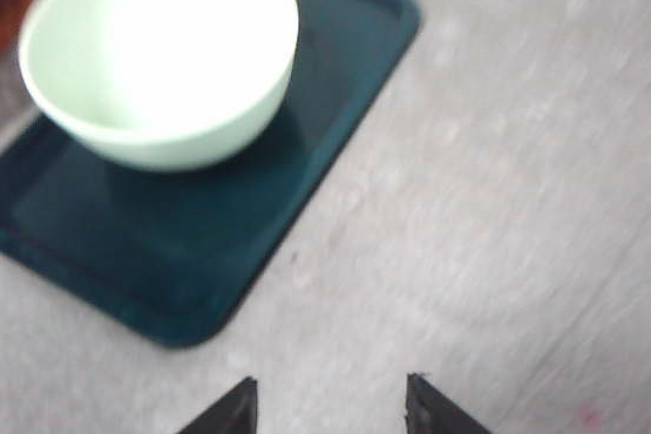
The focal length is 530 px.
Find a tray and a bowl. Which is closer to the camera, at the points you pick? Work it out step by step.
Tray: pixel (181, 245), depth ≈ 27.5 cm
Bowl: pixel (162, 68), depth ≈ 30.9 cm
Comparison: 27.5 < 30.9
Closer: tray
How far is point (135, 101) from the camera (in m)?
0.300
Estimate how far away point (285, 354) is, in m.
0.254
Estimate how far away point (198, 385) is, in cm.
24.8
